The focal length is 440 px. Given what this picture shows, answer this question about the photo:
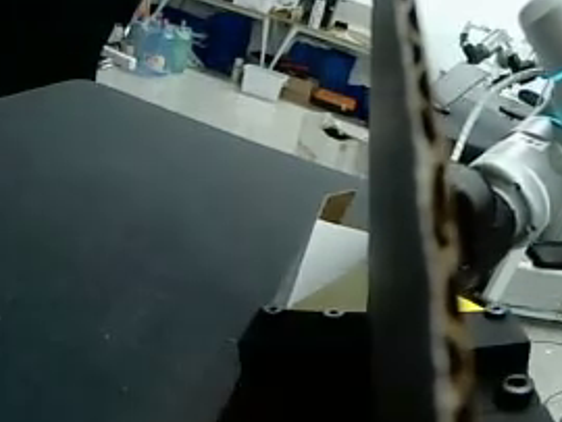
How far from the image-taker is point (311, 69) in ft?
14.149

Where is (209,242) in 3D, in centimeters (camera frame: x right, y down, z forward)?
(-7.4, 3.3, 44.8)

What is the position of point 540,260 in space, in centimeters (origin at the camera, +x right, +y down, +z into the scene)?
(104.2, 25.4, 159.2)

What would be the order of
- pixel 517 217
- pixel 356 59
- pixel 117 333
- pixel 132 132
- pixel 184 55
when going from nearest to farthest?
pixel 117 333 < pixel 517 217 < pixel 132 132 < pixel 184 55 < pixel 356 59

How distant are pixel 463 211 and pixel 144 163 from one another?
40.3cm

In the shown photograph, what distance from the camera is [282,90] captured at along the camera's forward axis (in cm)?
414.7

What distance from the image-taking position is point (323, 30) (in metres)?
4.040

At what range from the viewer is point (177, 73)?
3.914 m

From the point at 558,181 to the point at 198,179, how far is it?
419 mm

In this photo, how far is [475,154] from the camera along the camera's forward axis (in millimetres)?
1225

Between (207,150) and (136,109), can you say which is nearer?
(207,150)

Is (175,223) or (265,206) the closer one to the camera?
(175,223)

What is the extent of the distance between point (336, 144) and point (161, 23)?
2.275 meters

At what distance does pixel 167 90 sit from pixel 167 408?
3491 mm

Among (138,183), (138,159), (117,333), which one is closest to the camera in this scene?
(117,333)

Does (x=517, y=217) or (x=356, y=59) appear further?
(x=356, y=59)

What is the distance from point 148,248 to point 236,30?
4246mm

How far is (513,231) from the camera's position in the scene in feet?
1.098

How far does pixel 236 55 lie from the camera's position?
4316 mm

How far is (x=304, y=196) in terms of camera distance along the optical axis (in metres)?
0.606

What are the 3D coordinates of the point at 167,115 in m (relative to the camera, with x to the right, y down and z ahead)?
(-0.199, -0.154, 0.729)

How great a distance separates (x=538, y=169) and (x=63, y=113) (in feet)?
2.057

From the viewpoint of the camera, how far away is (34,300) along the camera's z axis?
0.981 feet
